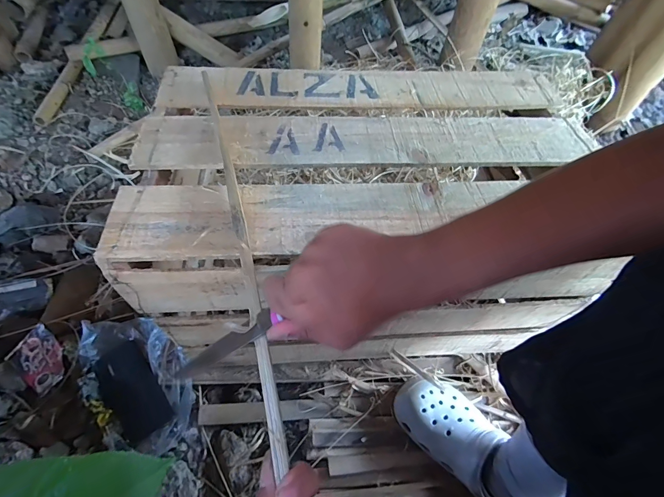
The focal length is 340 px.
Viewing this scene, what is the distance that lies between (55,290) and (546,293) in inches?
34.22

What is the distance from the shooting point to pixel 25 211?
2.400 feet

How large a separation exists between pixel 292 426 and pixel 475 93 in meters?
0.619

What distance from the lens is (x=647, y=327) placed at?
259 millimetres

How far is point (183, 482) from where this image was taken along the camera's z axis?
53.1 cm

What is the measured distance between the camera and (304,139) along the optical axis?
424mm

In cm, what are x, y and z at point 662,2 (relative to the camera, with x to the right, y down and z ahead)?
(84.1, -62.9, 88.1)

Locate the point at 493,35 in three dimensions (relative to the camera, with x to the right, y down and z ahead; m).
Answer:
(0.638, -0.849, 1.355)

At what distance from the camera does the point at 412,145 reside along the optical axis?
43.0 cm

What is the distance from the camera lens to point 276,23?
1.135m

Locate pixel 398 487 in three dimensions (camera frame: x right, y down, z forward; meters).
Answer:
(0.108, 0.392, 0.569)

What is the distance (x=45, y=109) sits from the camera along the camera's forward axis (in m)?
0.863

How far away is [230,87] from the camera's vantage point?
470 millimetres

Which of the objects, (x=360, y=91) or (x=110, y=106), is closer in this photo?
(x=360, y=91)

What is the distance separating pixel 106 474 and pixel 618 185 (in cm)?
45.4

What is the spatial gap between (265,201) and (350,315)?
17.5 cm

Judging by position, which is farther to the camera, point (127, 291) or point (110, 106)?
point (110, 106)

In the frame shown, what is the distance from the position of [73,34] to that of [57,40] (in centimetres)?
5.5

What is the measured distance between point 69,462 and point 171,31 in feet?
3.680

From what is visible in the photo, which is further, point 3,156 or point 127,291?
point 3,156

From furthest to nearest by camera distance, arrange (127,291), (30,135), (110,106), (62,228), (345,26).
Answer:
(345,26) → (110,106) → (30,135) → (62,228) → (127,291)

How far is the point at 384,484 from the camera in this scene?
56.5 centimetres

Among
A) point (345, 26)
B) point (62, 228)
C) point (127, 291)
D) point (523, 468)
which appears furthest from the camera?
point (345, 26)
